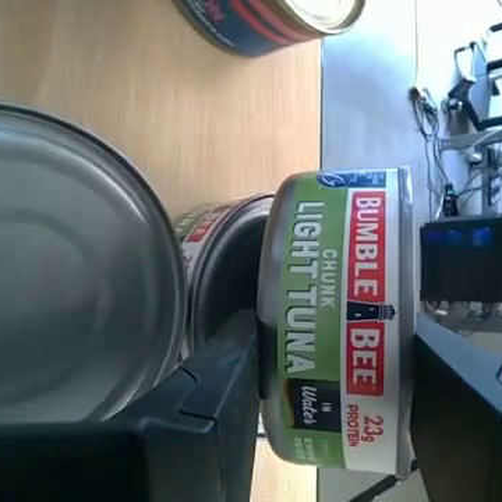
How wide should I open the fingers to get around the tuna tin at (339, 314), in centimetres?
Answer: 2.9 cm
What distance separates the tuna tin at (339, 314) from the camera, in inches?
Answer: 3.3 in
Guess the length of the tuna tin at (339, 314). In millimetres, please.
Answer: 63 mm
